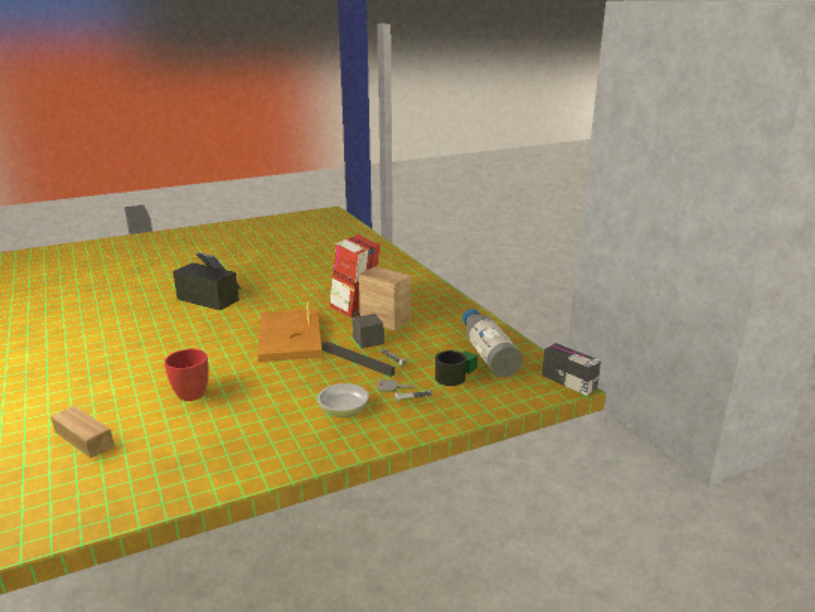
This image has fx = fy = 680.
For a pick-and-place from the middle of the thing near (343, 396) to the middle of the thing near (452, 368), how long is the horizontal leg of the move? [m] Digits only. 0.167
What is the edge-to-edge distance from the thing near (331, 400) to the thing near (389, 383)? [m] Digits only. 0.028
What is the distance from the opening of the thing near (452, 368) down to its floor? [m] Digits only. 0.032
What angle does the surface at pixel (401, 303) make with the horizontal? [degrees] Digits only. 90
